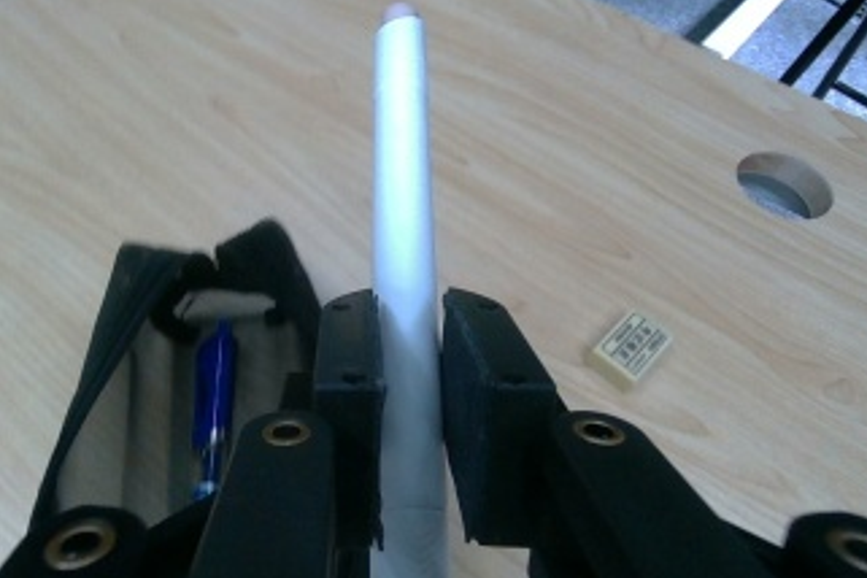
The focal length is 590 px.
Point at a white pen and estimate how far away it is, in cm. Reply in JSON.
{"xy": [406, 220], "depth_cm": 12.4}
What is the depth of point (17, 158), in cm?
31.9
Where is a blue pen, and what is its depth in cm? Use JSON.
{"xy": [214, 403], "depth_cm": 24.5}
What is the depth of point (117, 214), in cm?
30.0
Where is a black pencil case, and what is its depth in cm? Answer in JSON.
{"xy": [174, 384], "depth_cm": 25.3}
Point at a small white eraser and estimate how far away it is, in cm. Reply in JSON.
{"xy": [627, 347], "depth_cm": 25.3}
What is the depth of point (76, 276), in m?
0.28
